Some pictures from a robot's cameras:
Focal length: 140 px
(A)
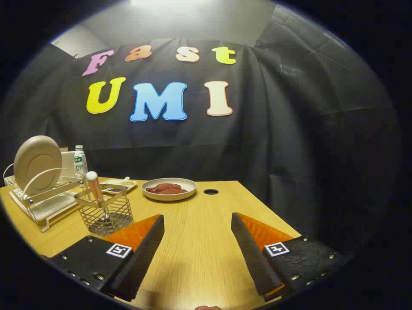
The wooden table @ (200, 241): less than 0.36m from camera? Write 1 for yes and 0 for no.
1
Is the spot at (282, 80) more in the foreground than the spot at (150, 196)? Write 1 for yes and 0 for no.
0
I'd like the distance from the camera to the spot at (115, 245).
about 0.059m
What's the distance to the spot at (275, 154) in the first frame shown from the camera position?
about 0.775m
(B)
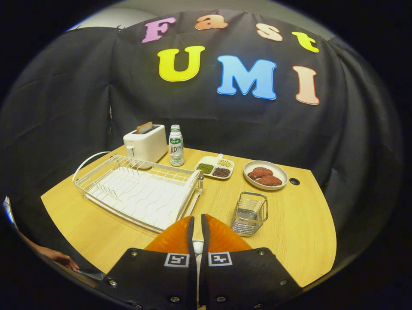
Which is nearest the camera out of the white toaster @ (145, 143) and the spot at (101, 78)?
the white toaster @ (145, 143)
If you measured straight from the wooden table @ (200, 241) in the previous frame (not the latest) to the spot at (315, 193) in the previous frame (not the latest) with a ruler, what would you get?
about 0.684m
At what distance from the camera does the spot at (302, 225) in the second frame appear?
about 0.306m
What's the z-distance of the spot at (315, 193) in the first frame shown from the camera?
about 0.544m
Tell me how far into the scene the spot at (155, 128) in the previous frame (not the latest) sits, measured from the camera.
about 0.777m
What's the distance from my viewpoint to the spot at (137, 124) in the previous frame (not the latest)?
about 0.755m
